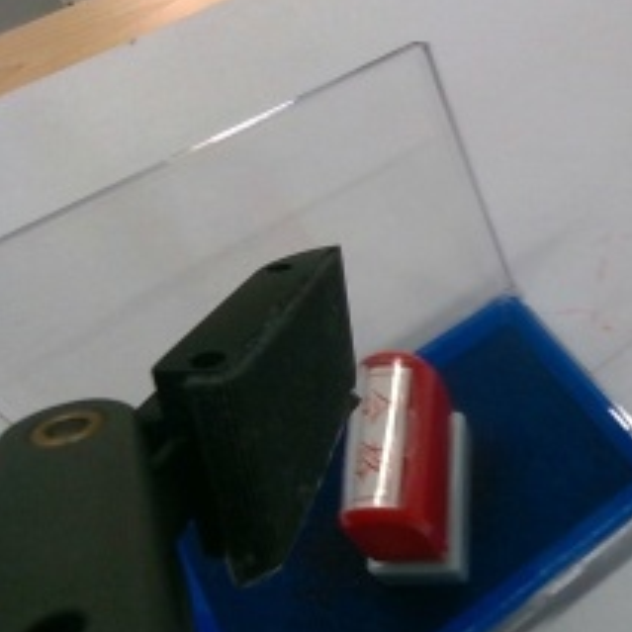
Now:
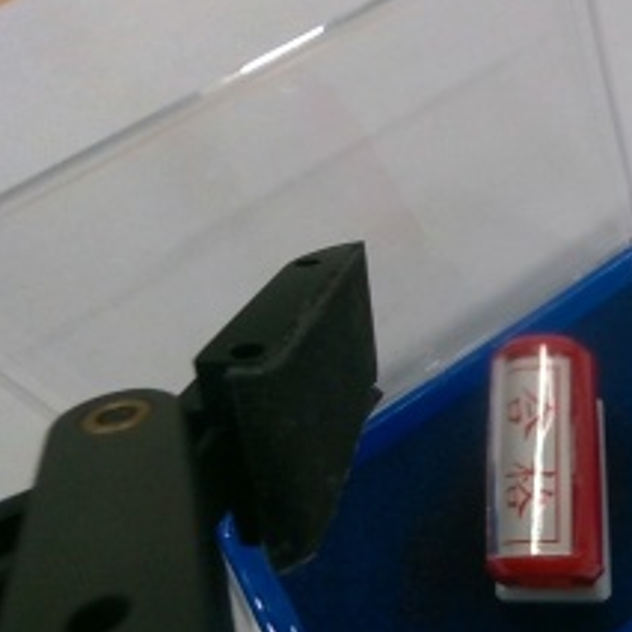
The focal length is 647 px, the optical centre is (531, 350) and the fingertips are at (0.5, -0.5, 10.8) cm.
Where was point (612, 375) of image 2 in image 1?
[482, 398]
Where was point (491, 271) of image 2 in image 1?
[392, 320]
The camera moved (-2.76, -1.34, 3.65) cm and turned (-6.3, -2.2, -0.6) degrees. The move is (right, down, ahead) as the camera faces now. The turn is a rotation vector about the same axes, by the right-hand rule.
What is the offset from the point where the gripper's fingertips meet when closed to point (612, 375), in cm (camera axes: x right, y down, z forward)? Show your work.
In image 1: (482, 398)
Lens distortion: small
Without the rotation = (482, 398) rotated by (6.3, 2.2, 0.6) degrees = (507, 326)
Shift in x = 507 - 612 = -105 px
Pixels from centre = 507 - 531 = -24 px
Depth = (focal length * move right - pixels from centre * move ahead) / shift = (647 * (-2.76) - (-24) * 3.65) / (-105) = (-1785.72 - (-87.6)) / (-105) = -1698.12 / (-105) = 16.2 cm
Right of the camera = (x - centre x) * depth / focal length = (612 - 531) * 16.2 / 647 = 2.0 cm
Down from the camera = (y - centre y) * depth / focal length = (375 - 350) * 16.2 / 647 = 0.6 cm
Offset = (right, down, depth) - fingertips = (2.0, 0.6, 16.2) - (0.5, -0.5, 10.8) = (1.5, 1.1, 5.4) cm
Would the fingertips close on that exact spot? no
